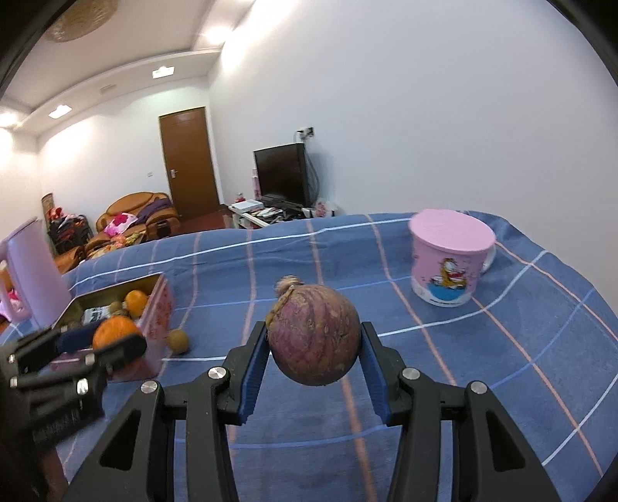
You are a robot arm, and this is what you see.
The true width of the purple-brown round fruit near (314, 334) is 4.5 centimeters.
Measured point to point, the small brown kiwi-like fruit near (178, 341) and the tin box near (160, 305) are 6.6 centimeters apart.
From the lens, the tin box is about 24.6 centimeters away.
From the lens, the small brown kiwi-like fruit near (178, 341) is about 21.0 centimeters away.
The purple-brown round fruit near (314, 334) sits 9.3 centimeters from the camera.
